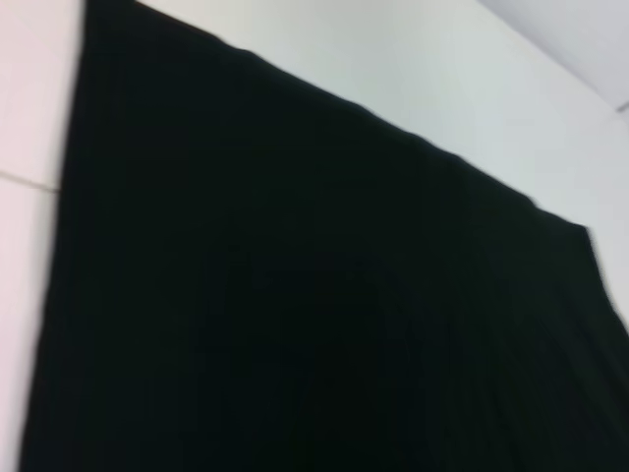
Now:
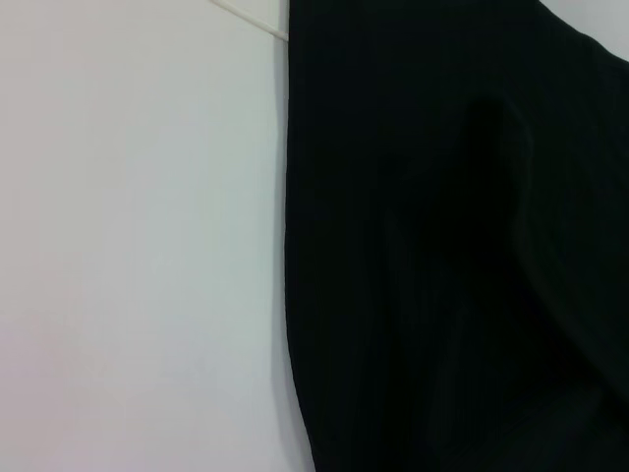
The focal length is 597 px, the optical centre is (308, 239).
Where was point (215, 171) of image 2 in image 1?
out of view
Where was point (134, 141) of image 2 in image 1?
out of view
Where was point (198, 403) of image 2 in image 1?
out of view
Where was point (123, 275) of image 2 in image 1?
out of view
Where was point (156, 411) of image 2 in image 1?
out of view
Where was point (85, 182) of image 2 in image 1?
out of view
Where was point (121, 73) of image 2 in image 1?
out of view
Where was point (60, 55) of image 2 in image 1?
out of view
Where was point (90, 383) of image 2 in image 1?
out of view
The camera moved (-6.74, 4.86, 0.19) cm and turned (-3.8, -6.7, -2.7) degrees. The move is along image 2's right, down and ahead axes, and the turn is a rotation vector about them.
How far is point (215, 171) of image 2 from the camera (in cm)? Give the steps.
Same point in image 1: out of view, so can't triangulate
Depth ~ 22.6 cm
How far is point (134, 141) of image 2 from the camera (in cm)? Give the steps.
Same point in image 1: out of view, so can't triangulate
Depth ~ 21.2 cm
